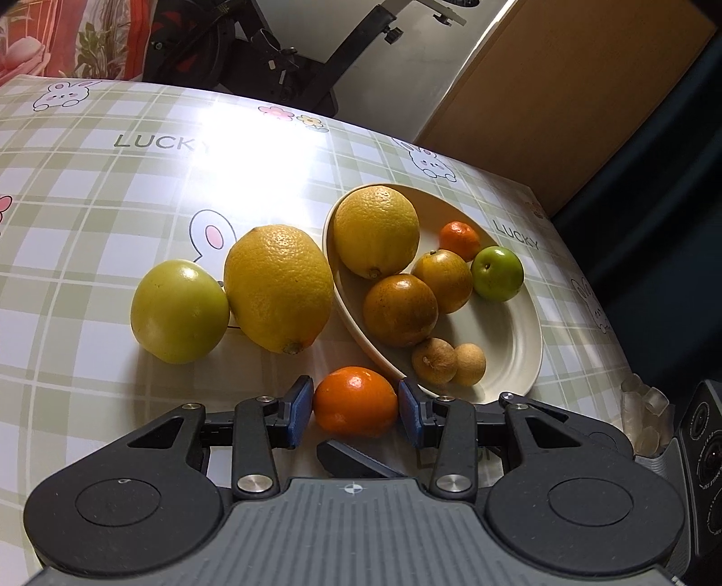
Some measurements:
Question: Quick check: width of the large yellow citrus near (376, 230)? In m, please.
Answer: 0.057 m.

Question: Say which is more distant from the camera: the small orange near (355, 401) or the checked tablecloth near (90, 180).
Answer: The checked tablecloth.

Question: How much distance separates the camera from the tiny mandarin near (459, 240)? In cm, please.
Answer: 26.8 cm.

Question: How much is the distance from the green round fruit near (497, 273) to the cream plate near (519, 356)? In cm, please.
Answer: 6.9 cm.

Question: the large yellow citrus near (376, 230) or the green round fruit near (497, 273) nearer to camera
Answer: The large yellow citrus.

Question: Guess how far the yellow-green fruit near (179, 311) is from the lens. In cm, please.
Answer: 12.4 cm.

